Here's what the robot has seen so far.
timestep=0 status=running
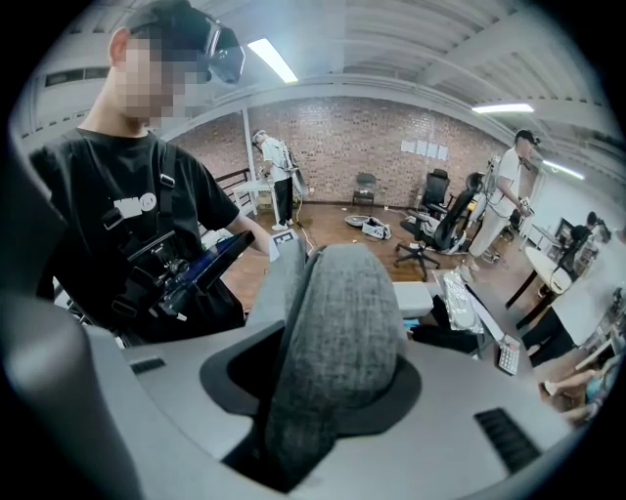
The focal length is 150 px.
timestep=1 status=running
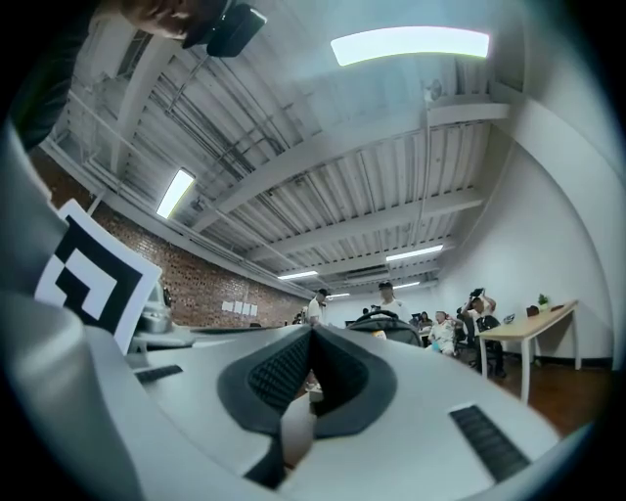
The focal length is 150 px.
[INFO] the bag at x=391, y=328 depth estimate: 39 centimetres
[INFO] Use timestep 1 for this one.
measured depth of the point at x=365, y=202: 219 centimetres
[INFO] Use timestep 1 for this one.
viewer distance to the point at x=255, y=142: 140 centimetres
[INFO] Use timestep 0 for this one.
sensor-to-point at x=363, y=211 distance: 296 centimetres
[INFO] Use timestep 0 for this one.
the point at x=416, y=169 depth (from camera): 254 centimetres
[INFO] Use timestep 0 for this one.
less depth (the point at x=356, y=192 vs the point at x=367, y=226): The point at x=367, y=226
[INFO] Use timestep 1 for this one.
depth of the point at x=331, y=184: 193 centimetres
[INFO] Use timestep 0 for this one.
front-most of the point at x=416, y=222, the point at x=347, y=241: The point at x=416, y=222
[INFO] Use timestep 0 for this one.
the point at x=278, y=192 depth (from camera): 208 centimetres
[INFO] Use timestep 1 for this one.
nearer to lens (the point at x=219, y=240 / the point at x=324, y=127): The point at x=324, y=127
